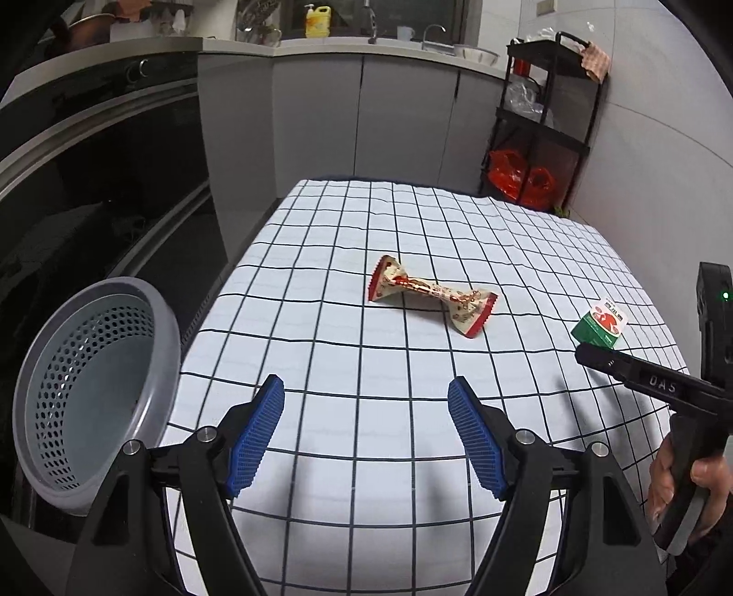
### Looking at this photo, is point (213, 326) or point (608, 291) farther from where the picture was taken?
point (608, 291)

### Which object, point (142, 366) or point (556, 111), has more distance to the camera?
point (556, 111)

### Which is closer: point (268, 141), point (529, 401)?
point (529, 401)

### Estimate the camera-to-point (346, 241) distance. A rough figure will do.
34 cm

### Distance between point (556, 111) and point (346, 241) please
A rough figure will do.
101 cm

